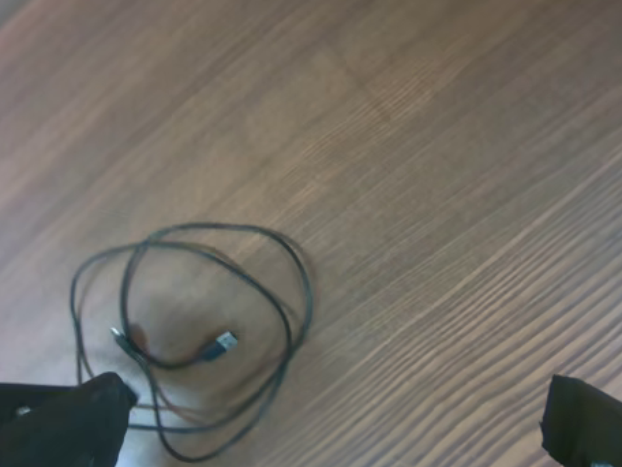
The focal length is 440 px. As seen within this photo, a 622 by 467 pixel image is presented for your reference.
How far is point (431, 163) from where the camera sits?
0.325 metres

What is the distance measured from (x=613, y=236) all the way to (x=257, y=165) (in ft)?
0.875

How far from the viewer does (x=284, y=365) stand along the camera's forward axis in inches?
13.01

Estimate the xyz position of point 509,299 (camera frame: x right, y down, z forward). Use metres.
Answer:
(0.136, 0.045, 0.292)

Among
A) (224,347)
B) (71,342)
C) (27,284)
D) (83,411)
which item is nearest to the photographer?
(83,411)

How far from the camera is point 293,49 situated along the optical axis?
1.242ft

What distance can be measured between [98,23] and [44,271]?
24.6 centimetres

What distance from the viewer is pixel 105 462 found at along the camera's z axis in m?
0.089

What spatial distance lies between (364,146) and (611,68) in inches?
7.25

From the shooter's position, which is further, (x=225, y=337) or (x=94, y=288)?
(x=94, y=288)

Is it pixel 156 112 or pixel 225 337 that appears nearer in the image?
pixel 225 337

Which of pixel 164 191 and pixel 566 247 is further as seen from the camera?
pixel 164 191

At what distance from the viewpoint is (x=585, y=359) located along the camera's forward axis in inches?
10.68

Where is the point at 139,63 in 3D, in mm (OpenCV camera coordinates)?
(-160, -160, 426)

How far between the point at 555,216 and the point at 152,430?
1.119 ft

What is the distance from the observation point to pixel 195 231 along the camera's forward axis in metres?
0.374

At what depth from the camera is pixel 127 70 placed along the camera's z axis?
0.429 m

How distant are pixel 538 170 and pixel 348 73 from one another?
16.6cm

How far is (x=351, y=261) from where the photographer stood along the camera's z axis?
0.330 m

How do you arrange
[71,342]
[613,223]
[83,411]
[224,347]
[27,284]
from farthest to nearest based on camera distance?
[27,284] > [71,342] > [224,347] > [613,223] > [83,411]

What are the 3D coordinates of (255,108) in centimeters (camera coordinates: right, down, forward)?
(-4.6, -10.6, 37.9)

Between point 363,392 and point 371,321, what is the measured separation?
5.0cm

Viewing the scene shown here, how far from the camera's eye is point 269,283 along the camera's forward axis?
346 millimetres
